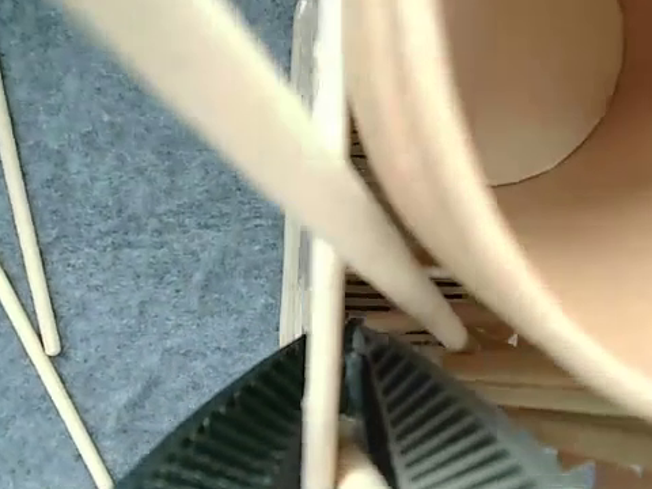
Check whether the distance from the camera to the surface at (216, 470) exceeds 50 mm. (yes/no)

yes

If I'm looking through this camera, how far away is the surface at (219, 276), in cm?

roughly 23.6 cm

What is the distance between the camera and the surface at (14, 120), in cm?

roughly 22.4 cm

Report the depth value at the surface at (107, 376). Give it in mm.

roughly 245 mm

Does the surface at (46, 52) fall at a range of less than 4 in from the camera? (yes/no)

no

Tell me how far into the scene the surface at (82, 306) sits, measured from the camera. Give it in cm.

roughly 23.8 cm

